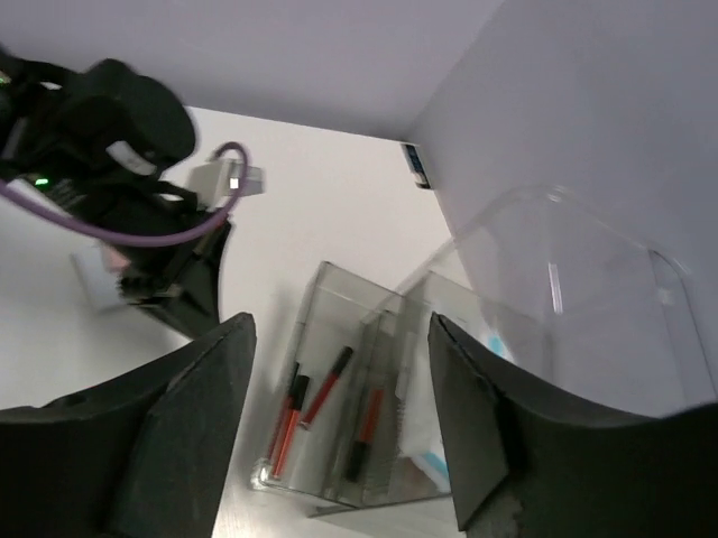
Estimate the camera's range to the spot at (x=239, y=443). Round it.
46 centimetres.
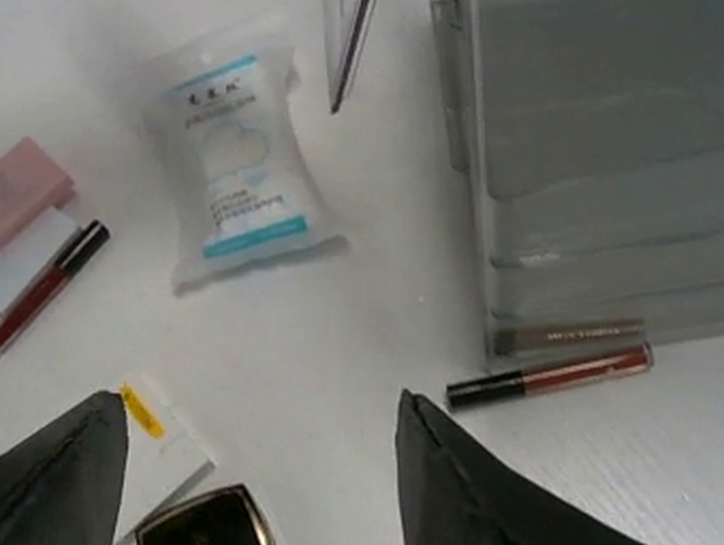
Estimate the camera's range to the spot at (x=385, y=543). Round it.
41 centimetres.
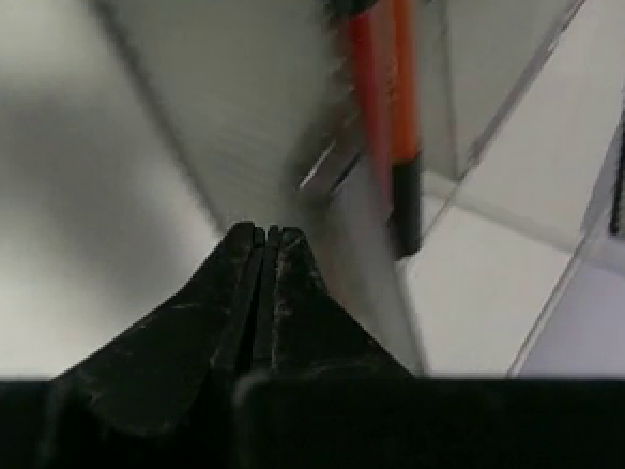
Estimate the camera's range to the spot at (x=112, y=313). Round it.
25 centimetres.
